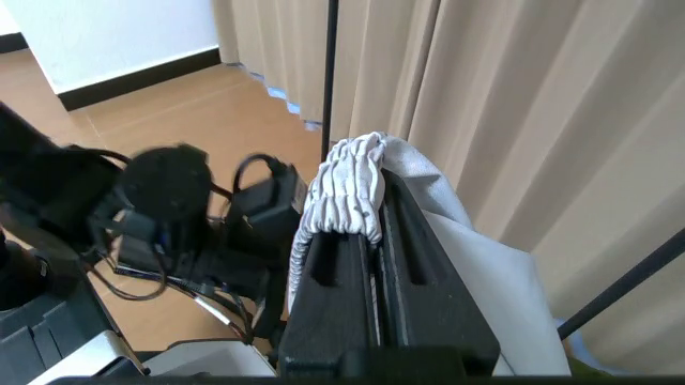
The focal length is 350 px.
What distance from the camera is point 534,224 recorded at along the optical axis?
0.910 meters

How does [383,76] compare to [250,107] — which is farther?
[250,107]

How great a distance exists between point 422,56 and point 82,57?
1.537 metres

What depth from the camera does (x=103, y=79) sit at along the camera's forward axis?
1.643 m

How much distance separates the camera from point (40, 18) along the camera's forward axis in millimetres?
1370

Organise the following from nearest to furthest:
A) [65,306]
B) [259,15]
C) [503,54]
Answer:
[65,306], [503,54], [259,15]

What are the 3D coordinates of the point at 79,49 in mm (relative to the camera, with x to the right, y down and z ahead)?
(-1153, -636, 1515)

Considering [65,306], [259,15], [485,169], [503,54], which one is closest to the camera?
[65,306]

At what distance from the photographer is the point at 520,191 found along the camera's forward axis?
866 millimetres

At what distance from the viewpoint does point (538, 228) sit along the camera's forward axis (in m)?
0.915

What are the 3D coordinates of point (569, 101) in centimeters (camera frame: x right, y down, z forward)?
(45.4, -18.3, 68.4)

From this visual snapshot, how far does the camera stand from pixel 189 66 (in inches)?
74.95

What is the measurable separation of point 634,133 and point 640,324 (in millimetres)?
457

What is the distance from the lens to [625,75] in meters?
0.601

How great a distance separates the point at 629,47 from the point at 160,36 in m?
1.870

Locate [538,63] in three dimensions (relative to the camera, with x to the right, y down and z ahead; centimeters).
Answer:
(41.6, -27.3, 72.6)

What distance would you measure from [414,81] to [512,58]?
25.9 centimetres

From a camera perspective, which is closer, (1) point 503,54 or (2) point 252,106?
(1) point 503,54

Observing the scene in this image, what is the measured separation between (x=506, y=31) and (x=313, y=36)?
713 mm

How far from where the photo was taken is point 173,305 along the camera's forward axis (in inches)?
40.28

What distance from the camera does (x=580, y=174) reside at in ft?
2.519

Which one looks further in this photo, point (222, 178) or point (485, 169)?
point (222, 178)

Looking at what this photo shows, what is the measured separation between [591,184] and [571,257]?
202mm
